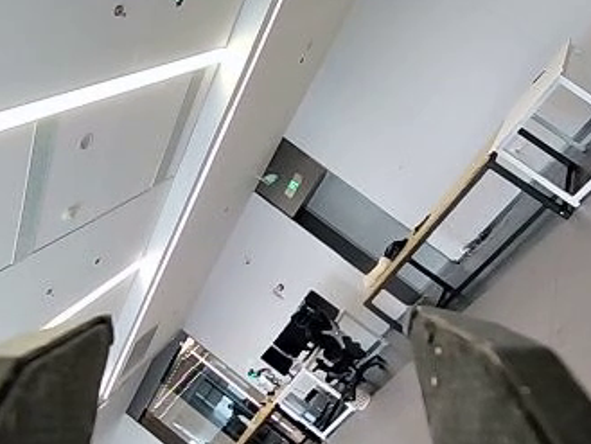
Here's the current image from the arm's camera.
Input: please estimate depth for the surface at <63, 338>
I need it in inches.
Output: Looks like 3.2 inches.
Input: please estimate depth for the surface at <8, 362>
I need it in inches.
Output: Looks like 2.8 inches.
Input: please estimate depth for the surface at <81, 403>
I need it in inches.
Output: Looks like 3.3 inches.
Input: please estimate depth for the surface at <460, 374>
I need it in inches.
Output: Looks like 3.1 inches.
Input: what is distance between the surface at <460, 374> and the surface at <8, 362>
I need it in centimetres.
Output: Looks like 6.4 centimetres.
